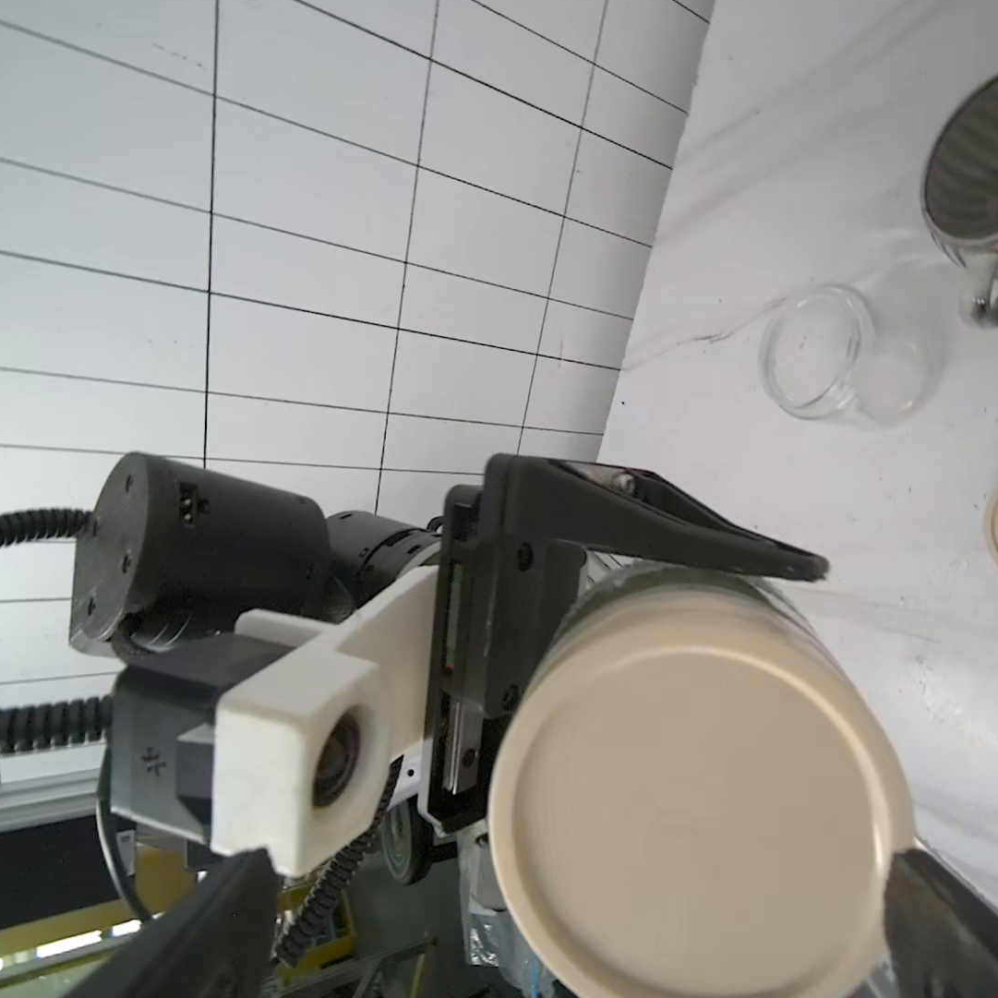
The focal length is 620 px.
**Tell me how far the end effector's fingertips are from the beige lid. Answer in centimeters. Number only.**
3.1

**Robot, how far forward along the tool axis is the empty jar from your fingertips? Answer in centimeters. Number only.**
35.3

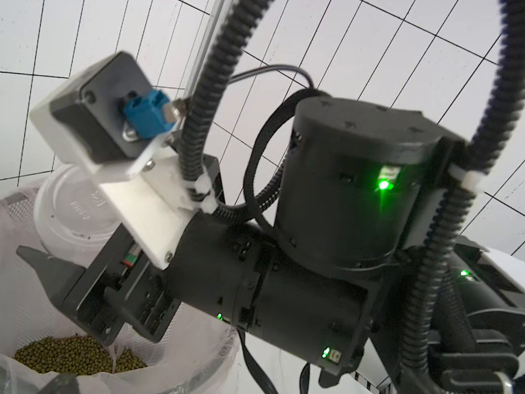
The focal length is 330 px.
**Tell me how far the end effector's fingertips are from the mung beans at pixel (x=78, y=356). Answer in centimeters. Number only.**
40.0

